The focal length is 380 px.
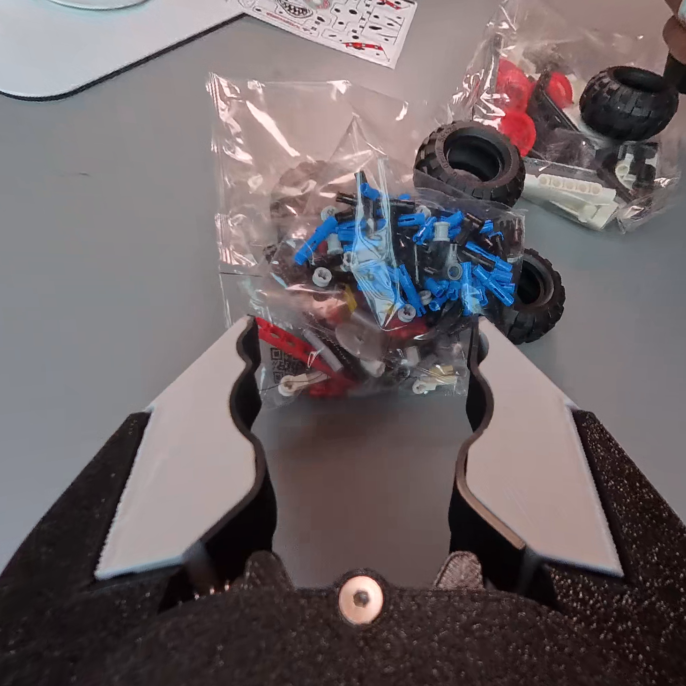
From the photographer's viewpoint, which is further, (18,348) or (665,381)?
(665,381)

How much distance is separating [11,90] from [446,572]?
322 millimetres

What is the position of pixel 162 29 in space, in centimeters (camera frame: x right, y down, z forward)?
(-12.0, -21.0, 27.6)

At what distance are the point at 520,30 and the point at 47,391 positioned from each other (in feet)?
1.214

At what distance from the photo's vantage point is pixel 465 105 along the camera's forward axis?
23.7 centimetres

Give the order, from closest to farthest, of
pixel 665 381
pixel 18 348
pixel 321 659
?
pixel 321 659
pixel 18 348
pixel 665 381

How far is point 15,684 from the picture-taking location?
4.9 centimetres

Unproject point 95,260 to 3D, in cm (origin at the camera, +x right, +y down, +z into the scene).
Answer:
(-11.8, -3.9, 19.5)

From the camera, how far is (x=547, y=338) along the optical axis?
20.1 cm

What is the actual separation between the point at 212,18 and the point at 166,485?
0.340 meters

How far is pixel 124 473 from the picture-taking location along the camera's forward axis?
0.077 metres

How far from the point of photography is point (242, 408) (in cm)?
9.7

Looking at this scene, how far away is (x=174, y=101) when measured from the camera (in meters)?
0.251

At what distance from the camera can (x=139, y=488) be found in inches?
2.90

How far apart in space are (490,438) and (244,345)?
7.7 cm

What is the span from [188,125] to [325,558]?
0.252 meters

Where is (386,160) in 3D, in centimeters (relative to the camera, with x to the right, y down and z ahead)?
(2.2, -8.7, 18.5)

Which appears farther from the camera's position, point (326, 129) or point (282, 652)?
point (326, 129)

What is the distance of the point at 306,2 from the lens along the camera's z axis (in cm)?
31.7

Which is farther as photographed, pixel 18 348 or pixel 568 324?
pixel 568 324

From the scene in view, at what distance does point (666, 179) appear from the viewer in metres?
0.218

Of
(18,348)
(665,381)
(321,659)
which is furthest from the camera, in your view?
(665,381)

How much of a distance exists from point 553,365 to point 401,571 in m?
0.128
